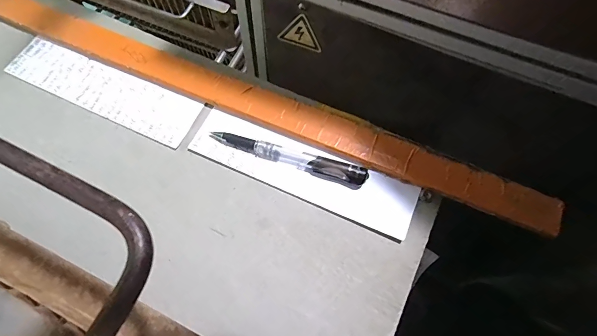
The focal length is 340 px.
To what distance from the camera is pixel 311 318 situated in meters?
0.265

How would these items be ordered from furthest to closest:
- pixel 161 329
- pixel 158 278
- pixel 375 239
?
pixel 375 239 > pixel 158 278 > pixel 161 329

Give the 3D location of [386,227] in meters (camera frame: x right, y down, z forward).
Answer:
(0.074, 0.050, 0.288)

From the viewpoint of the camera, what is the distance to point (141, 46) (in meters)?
0.346

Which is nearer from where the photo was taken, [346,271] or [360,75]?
[346,271]

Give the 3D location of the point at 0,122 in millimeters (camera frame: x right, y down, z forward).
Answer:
(-285, -43, 312)

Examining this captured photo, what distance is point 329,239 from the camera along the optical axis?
286 millimetres

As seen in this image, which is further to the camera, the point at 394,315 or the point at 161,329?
the point at 394,315

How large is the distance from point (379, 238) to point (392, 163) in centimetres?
6.6

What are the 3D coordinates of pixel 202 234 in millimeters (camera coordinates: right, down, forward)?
(-83, 57, 287)

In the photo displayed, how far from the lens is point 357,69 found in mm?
356

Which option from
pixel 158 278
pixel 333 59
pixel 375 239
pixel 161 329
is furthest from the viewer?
pixel 333 59

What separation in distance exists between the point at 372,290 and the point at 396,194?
0.277 ft

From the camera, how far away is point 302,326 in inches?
10.37

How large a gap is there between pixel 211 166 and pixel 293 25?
6.41 inches

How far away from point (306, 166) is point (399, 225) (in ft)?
0.309

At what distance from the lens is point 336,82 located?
0.384m

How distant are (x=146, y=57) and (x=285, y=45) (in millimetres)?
146

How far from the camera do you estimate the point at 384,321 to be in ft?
0.875

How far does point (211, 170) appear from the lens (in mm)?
309

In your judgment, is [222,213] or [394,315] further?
[222,213]

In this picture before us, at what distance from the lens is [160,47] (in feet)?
1.142

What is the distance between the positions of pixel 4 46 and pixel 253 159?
305mm
